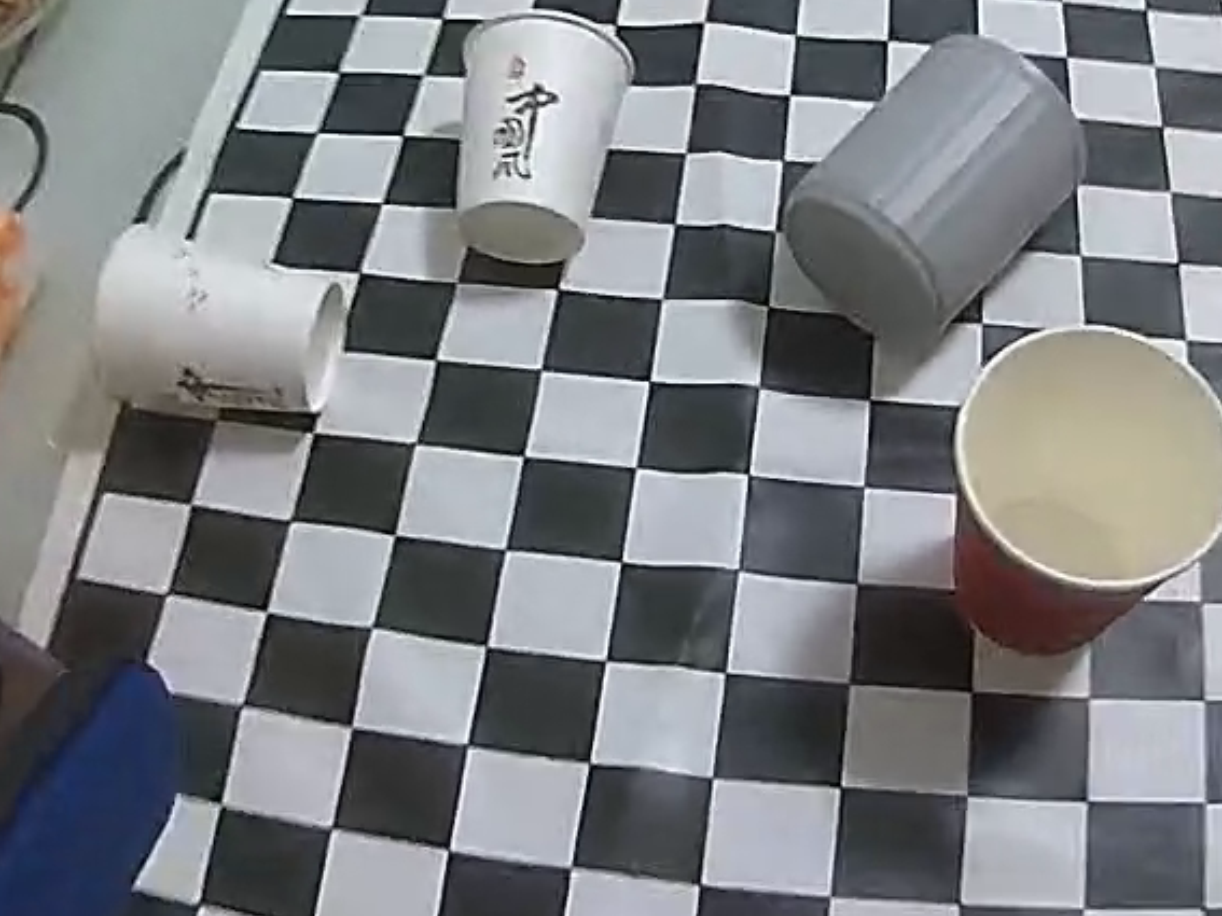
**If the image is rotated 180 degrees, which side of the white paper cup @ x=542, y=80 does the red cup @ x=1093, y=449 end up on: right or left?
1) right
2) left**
2

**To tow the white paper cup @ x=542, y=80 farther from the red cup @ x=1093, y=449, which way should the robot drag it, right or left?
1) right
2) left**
2

